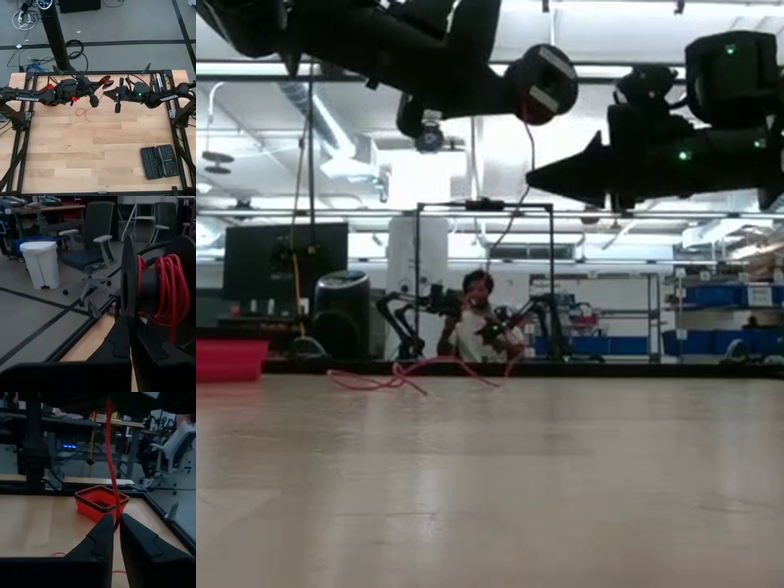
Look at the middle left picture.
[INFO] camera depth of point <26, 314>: 81.3 in.
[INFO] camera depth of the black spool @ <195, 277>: 3.7 in.
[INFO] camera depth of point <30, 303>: 90.6 in.
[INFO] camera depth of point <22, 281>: 115.1 in.
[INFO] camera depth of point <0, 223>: 139.2 in.
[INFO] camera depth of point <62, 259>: 87.3 in.
